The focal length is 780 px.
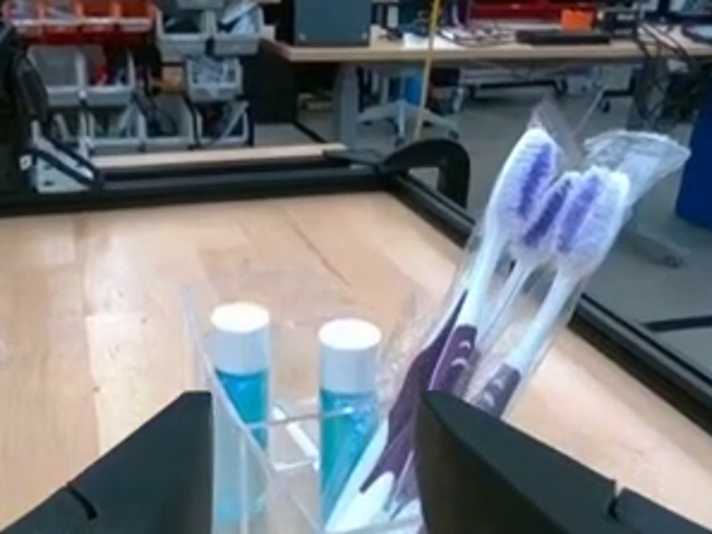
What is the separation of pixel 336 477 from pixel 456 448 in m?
0.202

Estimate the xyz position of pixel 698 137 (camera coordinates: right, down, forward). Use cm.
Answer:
(129.7, -49.6, 322.1)

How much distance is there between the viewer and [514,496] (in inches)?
2.99

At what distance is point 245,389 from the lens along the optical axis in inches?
11.47

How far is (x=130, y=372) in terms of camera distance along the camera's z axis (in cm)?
43.1

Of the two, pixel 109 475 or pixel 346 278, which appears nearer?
pixel 109 475

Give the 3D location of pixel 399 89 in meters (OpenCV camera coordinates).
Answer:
(0.185, -0.837, 3.758)

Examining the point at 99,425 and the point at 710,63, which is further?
the point at 710,63

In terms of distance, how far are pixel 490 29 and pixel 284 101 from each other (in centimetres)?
102.8

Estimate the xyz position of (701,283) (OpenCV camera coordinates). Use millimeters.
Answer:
(1129, 59, 2772)

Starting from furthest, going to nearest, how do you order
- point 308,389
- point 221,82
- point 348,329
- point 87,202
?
point 221,82 → point 87,202 → point 308,389 → point 348,329

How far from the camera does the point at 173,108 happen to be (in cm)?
229.4

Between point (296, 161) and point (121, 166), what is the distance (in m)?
0.174

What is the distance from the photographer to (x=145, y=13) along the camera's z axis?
7.077 ft

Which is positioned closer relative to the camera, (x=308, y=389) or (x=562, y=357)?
(x=308, y=389)

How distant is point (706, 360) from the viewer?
2.277 metres

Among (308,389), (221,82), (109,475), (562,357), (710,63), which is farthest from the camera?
(710,63)

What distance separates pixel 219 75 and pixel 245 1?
218mm

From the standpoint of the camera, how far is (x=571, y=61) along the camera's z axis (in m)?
2.553

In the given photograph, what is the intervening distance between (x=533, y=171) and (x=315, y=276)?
1.163 feet

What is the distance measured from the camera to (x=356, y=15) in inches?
89.86

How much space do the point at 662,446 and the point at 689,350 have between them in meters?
2.050

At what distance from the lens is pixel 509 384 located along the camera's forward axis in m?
0.247
